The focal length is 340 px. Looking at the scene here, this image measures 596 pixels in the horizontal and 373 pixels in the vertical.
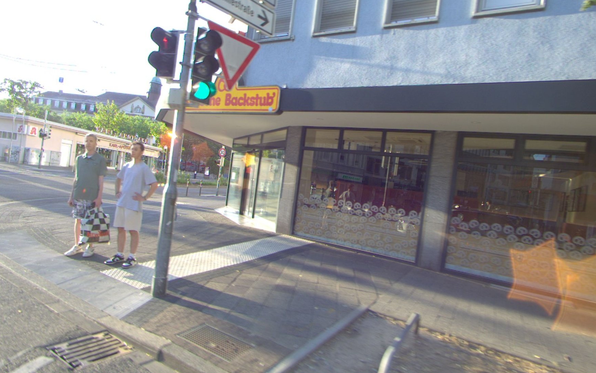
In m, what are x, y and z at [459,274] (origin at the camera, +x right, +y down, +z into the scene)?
(3.12, 1.63, 6.47)

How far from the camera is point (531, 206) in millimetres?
14642

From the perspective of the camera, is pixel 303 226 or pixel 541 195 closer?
pixel 303 226

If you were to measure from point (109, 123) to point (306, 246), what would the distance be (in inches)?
2140

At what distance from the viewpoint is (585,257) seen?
565cm

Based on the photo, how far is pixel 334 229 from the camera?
7.95m

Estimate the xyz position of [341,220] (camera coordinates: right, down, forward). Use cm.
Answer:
(103, 78, 786)

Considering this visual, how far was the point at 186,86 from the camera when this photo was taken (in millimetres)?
4006

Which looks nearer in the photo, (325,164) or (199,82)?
(199,82)

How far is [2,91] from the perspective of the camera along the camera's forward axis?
43744 millimetres

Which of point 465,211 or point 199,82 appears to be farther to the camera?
point 465,211

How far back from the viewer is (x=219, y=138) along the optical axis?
13898mm

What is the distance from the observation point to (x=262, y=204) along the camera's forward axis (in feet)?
41.9

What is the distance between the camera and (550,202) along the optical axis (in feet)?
46.9

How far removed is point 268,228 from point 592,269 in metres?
6.72

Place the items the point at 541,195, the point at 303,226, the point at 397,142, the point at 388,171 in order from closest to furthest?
the point at 303,226
the point at 397,142
the point at 388,171
the point at 541,195

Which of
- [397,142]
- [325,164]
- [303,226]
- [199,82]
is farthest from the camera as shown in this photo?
[325,164]

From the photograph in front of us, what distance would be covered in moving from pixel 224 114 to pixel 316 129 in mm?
2372

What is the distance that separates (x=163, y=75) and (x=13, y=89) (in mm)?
53250

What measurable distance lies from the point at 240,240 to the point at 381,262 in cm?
306

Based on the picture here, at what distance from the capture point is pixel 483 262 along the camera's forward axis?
6.36m

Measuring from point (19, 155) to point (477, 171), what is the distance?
3471 cm

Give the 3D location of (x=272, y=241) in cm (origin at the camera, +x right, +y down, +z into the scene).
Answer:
(-59, 120, 765)
